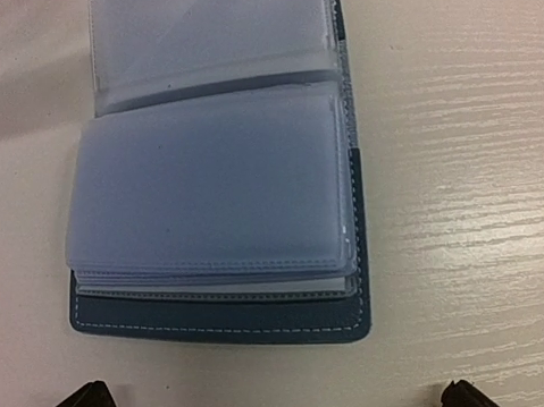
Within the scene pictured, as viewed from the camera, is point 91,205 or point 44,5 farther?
point 44,5

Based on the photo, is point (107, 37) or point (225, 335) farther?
point (107, 37)

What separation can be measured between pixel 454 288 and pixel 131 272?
0.101 meters

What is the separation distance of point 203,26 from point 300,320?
0.361ft

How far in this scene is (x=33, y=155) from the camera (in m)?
0.158

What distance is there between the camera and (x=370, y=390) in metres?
0.103

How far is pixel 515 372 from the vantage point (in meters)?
0.094

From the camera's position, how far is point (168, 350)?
0.119 metres

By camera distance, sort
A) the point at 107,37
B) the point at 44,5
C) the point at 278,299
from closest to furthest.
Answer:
the point at 278,299, the point at 107,37, the point at 44,5

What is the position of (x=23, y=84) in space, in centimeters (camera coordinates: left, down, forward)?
(13.7, -6.6, 17.7)

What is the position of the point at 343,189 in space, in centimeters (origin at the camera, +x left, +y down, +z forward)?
(-2.1, -0.4, 11.2)

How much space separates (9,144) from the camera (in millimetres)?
166

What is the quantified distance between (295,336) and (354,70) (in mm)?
94

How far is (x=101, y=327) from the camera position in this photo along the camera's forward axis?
0.123m

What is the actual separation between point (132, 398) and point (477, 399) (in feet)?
0.356

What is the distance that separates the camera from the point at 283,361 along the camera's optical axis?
111 mm

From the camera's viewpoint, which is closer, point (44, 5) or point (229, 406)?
point (229, 406)

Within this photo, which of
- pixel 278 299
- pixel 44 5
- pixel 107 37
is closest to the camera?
pixel 278 299

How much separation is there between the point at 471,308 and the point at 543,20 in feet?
0.405

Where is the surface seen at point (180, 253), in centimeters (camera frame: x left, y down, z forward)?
(2.8, 1.5, 11.7)

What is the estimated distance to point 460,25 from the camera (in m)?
0.130

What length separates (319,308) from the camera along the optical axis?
110 millimetres
